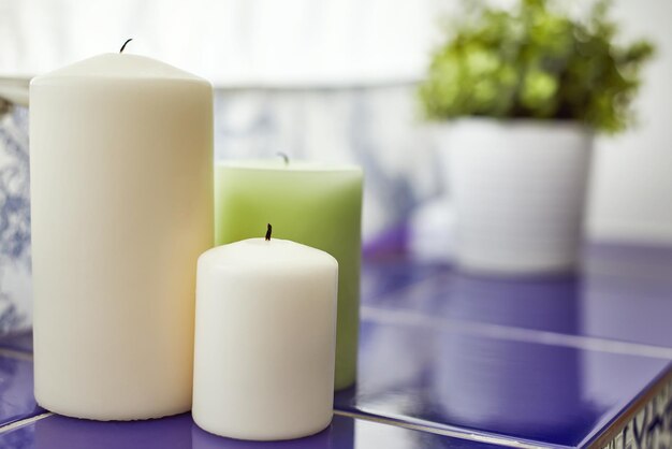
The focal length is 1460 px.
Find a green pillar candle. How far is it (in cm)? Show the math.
Position in the image: (301, 220)
Edge pixels: (256, 162), (354, 379)
Size in pixels = √((354 − 256)² + (379 − 162)²) = 238 px
True size ≈ 10.6 cm
Depth = focal length × true size ÷ size in pixels = 1460 × 10.6 ÷ 238 = 65.0 cm
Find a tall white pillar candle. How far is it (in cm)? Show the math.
Position in the image: (117, 234)
Edge pixels: (111, 418), (123, 54)
Size in pixels = √((123 − 111)² + (418 − 54)²) = 364 px
True size ≈ 14.7 cm
Depth = focal length × true size ÷ size in pixels = 1460 × 14.7 ÷ 364 = 59.0 cm
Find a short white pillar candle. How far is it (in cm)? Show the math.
Position in the image: (265, 338)
Edge pixels: (261, 439), (269, 227)
Size in pixels = √((269 − 261)² + (439 − 227)²) = 212 px
True size ≈ 8.5 cm
Depth = focal length × true size ÷ size in pixels = 1460 × 8.5 ÷ 212 = 58.5 cm
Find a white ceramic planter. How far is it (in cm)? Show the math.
Position in the image: (517, 193)
Edge pixels: (513, 120), (522, 273)
Size in pixels = √((522 − 513)² + (273 − 120)²) = 153 px
True size ≈ 10.8 cm
Depth = focal length × true size ÷ size in pixels = 1460 × 10.8 ÷ 153 = 103.1 cm
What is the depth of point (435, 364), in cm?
73.5
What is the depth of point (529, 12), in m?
1.035
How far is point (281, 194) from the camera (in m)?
0.640
